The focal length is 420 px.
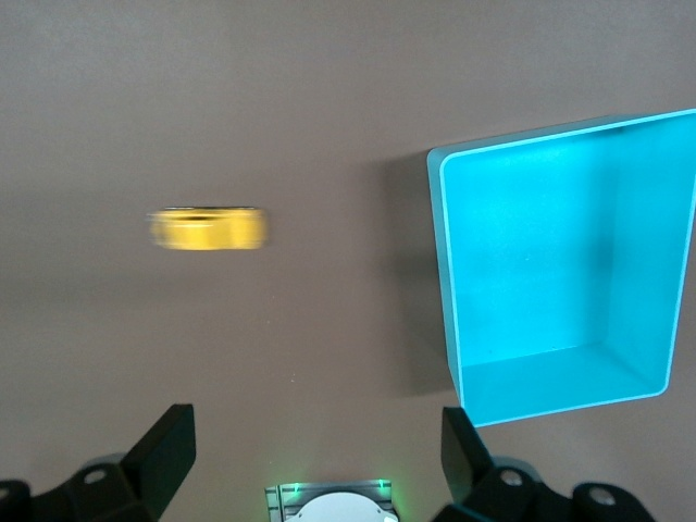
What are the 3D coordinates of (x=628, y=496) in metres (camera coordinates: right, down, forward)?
(0.064, 0.054, 0.096)

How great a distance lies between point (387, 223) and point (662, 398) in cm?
50.8

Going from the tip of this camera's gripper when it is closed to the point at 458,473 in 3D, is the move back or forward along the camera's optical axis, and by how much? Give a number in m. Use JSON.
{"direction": "back", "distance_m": 0.038}

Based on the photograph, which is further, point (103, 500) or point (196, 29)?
point (196, 29)

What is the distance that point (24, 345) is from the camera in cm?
53.0

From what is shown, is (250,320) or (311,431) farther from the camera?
(311,431)

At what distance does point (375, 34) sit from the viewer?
42.1cm

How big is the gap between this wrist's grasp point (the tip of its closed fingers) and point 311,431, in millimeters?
484

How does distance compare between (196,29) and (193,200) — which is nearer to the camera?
(196,29)

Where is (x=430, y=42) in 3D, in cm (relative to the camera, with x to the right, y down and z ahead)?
(8.1, -22.4, 42.7)

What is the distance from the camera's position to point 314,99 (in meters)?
0.441

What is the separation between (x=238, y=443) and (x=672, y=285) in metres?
0.589

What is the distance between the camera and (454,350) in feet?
1.615

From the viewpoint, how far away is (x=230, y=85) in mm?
431

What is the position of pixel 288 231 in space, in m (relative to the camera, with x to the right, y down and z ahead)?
(-0.072, -0.037, 0.494)

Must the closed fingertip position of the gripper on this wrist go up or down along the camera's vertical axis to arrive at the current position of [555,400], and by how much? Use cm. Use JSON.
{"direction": "down", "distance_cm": 10.4}

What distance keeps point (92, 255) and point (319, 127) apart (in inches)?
11.96

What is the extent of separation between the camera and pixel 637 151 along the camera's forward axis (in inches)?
18.53

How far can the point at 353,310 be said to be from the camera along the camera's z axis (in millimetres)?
538

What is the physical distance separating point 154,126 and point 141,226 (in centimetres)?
11.5

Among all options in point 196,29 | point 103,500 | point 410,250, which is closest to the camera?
point 103,500

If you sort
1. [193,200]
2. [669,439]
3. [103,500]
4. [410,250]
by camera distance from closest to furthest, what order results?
[103,500] → [193,200] → [410,250] → [669,439]

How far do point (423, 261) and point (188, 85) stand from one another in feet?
1.068

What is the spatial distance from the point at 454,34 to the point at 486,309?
32.6 cm

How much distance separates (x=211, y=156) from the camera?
1.499 ft

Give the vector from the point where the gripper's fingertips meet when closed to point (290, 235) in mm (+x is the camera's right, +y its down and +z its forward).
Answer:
(-59, -92, 332)

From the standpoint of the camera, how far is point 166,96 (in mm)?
432
